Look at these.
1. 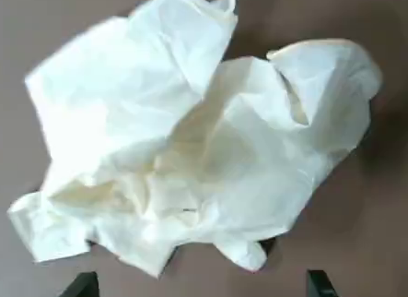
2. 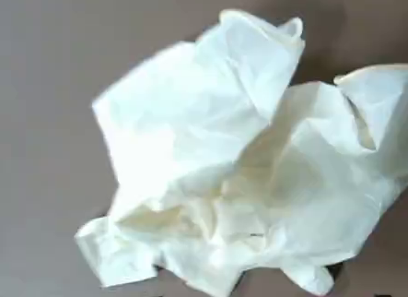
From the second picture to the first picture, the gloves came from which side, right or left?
Right

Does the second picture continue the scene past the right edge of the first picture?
No

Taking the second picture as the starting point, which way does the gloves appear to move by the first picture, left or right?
Left

